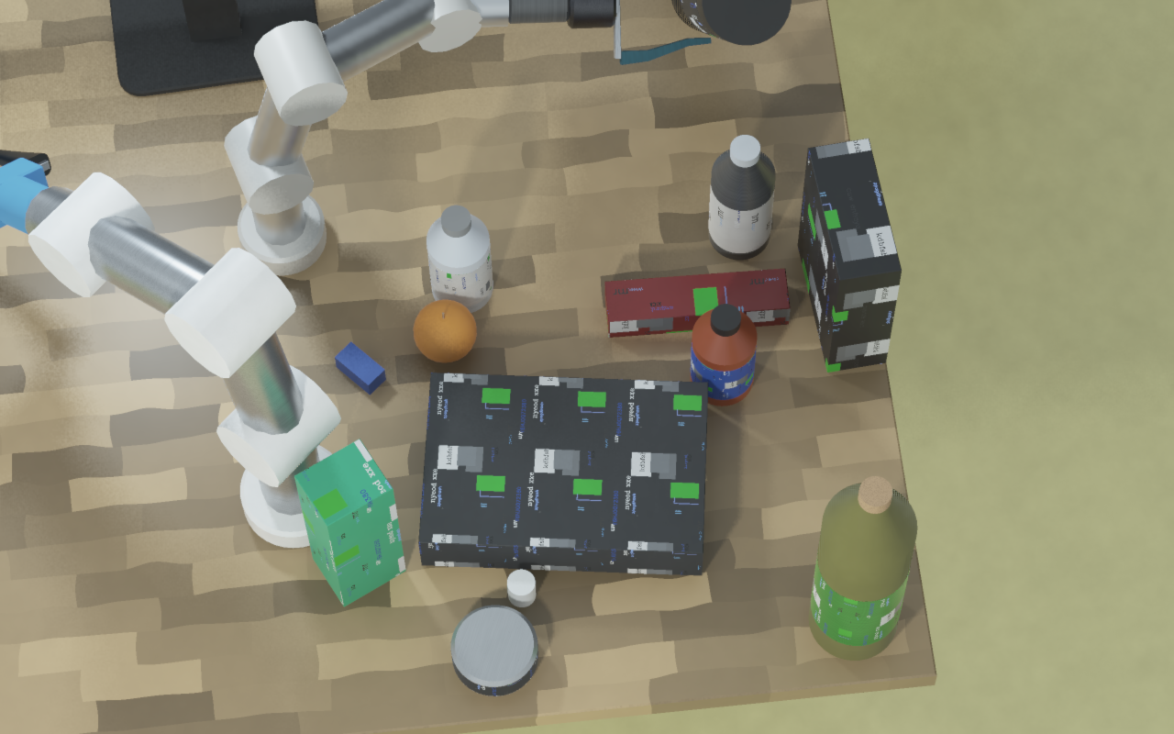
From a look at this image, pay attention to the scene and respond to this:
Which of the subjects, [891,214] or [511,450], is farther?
[891,214]

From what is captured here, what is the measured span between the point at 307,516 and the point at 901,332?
57.81 inches

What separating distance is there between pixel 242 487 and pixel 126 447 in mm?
142

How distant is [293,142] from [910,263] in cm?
145.4

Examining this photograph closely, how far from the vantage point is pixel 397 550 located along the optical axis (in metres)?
3.12

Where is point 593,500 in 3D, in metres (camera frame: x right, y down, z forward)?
(0.007, 0.131, 3.142)

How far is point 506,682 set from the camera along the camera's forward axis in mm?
3087

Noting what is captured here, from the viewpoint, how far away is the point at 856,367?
10.718 ft

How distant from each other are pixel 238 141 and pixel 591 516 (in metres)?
0.51

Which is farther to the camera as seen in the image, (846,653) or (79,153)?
(79,153)

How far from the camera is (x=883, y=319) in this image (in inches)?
125.11

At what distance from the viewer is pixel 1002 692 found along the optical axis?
4.11m

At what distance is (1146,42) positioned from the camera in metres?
4.54

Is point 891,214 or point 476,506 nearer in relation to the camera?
point 476,506

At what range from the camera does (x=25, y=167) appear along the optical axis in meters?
3.12

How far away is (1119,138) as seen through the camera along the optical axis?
14.655ft

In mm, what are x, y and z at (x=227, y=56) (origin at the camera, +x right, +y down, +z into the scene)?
(-387, -333, 3427)
